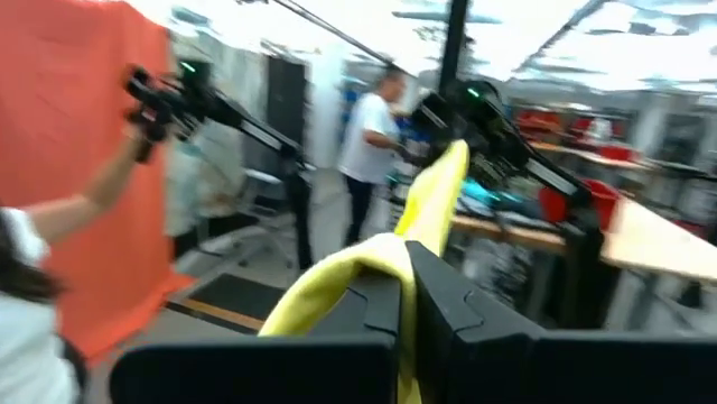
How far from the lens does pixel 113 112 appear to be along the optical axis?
1731mm

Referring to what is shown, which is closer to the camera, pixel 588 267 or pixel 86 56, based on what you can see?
pixel 588 267

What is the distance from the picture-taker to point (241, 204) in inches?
114.42

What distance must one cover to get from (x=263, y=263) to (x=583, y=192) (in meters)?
2.669

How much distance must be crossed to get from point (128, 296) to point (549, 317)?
2.422 meters

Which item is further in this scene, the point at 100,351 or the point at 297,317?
the point at 100,351

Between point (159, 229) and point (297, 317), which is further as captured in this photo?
point (159, 229)

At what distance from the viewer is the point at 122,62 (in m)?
1.762

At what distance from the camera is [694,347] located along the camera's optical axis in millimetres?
34

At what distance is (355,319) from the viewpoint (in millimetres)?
62

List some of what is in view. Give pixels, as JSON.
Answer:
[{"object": "straight band", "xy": [439, 185]}, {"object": "person", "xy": [364, 125]}]

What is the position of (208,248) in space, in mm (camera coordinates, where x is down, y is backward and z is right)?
(401, -3131, -1283)

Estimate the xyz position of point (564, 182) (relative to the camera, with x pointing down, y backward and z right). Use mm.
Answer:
(-36, -652, 374)

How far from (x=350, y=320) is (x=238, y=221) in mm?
3497

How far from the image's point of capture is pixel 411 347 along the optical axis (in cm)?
8.5

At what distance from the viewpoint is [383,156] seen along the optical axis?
2756 mm

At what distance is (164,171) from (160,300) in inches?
32.53

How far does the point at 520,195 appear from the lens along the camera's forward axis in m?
2.073
